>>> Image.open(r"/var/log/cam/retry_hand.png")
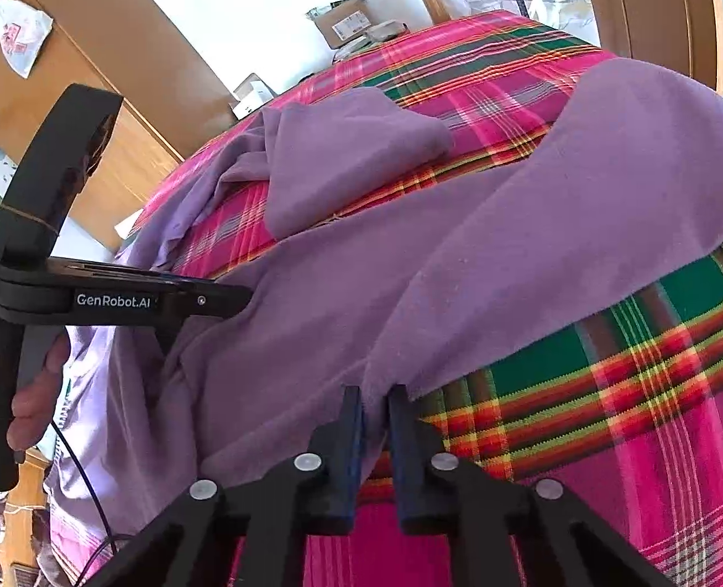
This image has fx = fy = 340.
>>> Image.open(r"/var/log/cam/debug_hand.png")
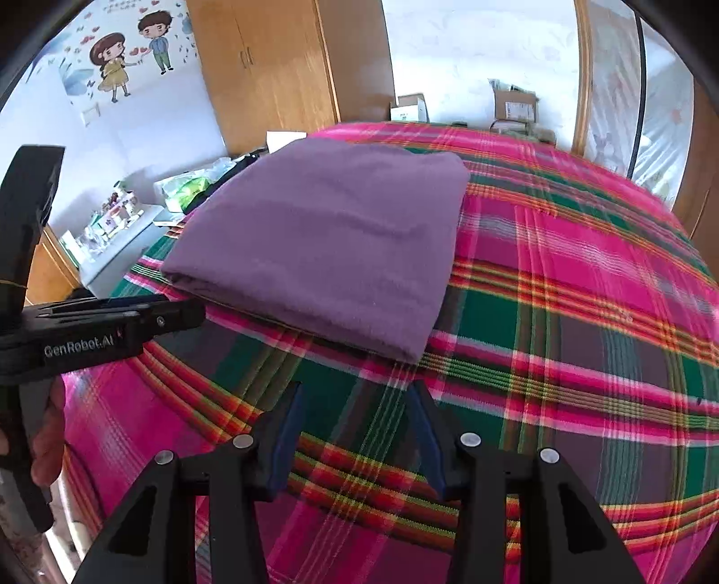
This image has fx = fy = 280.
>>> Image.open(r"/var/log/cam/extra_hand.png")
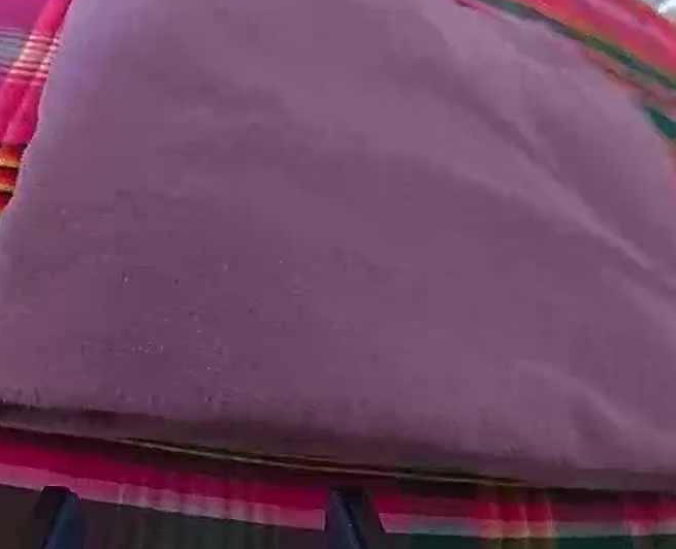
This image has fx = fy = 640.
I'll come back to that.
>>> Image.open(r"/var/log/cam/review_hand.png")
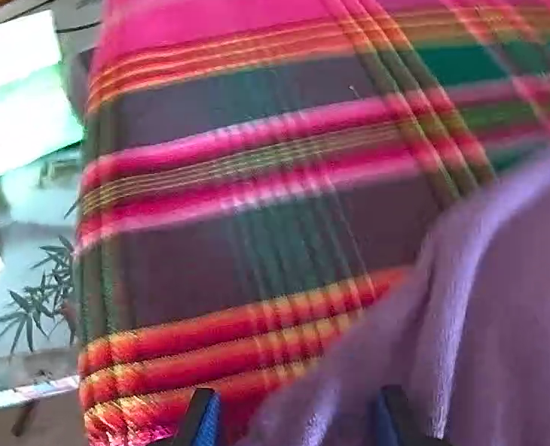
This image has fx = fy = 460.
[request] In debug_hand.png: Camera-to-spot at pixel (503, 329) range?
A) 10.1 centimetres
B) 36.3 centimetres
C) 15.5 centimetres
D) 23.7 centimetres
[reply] C
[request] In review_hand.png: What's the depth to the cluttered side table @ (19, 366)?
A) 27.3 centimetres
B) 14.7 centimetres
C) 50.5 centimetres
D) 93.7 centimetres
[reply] A
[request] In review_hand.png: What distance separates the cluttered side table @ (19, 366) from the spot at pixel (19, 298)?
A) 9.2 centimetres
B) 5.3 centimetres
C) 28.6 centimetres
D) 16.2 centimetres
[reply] B
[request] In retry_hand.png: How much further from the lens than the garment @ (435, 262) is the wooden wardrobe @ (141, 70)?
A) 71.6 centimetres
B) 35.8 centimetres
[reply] A
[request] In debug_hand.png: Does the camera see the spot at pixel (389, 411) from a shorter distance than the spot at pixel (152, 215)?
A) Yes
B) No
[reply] A
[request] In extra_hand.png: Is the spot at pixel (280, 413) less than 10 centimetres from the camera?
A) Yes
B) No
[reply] B
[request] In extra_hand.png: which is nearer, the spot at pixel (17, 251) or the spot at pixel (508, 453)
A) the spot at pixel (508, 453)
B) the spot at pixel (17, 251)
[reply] B
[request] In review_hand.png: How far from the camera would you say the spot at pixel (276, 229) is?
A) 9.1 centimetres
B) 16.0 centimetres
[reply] B
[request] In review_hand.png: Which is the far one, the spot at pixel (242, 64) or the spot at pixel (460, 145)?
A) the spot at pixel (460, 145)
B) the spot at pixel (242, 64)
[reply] B
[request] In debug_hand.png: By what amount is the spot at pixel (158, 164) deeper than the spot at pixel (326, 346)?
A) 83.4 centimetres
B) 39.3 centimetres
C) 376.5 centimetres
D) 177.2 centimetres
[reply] A
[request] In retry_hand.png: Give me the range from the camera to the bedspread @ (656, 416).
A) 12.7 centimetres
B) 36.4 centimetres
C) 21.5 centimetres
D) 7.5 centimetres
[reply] D
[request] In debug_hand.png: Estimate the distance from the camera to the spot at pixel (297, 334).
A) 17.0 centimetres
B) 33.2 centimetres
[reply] A
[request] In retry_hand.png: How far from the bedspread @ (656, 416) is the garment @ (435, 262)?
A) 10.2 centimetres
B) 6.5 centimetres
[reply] A
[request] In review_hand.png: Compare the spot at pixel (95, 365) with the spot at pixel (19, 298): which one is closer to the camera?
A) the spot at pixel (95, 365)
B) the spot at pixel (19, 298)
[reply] A
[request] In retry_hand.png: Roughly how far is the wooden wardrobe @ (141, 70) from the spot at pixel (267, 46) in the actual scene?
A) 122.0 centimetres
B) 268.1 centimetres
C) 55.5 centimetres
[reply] C
